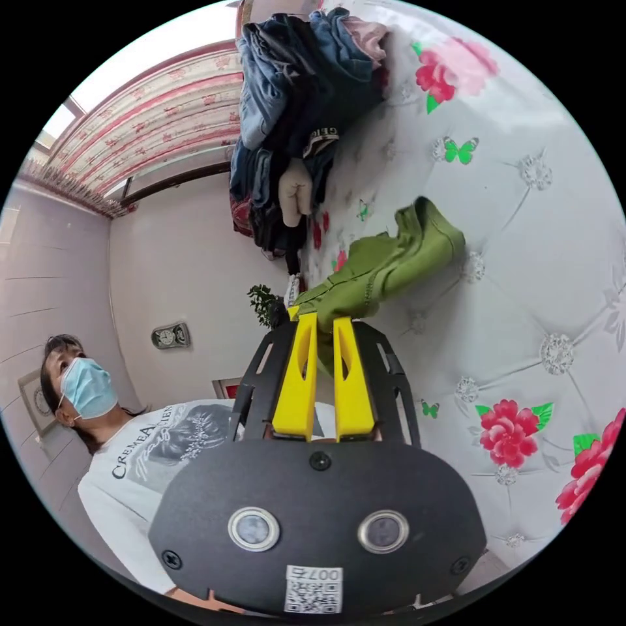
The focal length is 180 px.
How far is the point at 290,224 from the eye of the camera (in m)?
0.79

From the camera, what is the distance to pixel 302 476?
0.132 ft

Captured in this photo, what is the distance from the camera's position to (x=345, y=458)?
44mm

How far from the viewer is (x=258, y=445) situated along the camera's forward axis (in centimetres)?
4.8

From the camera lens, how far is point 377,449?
45 mm

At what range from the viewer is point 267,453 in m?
0.05

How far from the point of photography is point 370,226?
0.40 metres

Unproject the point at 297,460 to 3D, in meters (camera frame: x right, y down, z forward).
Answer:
(-0.005, 0.041, 0.044)

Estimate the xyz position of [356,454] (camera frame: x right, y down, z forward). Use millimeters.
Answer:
(13, 40, 45)

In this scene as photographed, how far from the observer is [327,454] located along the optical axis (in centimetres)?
4.6

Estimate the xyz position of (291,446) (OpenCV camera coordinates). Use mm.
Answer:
(-7, 38, 48)

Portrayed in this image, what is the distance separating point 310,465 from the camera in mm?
43
